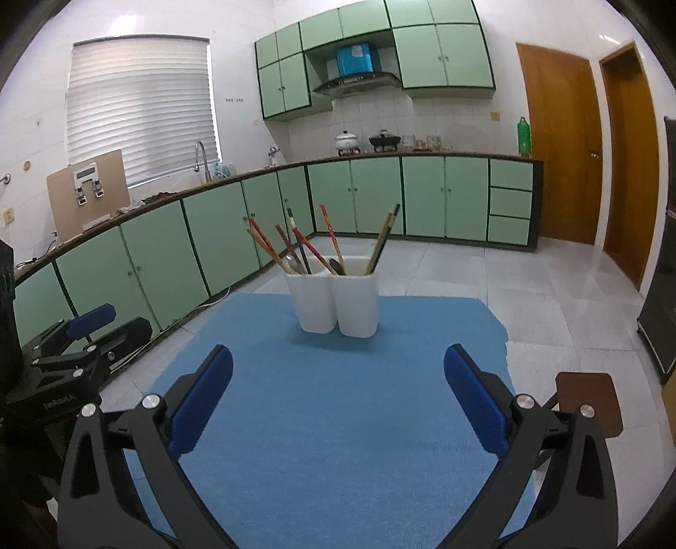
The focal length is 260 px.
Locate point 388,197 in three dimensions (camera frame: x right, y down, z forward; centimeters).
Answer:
(41.3, -66.5, 209.2)

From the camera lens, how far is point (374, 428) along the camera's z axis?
27.6 cm

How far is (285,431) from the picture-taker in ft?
0.93

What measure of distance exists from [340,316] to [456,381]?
0.33 m

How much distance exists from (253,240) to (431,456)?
1799mm

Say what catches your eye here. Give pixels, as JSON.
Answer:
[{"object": "brown stool", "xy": [587, 401]}]

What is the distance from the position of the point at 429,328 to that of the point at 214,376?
40.0 cm

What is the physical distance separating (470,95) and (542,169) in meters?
0.90

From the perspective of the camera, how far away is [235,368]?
0.39 metres

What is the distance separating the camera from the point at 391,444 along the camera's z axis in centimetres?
25.1

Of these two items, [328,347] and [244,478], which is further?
[328,347]

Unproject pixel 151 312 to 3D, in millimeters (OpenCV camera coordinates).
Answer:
(-1063, 209, 1174)

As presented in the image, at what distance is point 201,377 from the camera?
0.272 feet

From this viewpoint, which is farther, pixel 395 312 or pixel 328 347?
pixel 395 312

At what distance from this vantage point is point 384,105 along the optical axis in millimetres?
2128

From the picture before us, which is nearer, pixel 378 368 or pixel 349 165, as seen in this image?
pixel 378 368

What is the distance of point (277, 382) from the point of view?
363 millimetres

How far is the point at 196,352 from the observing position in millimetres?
434
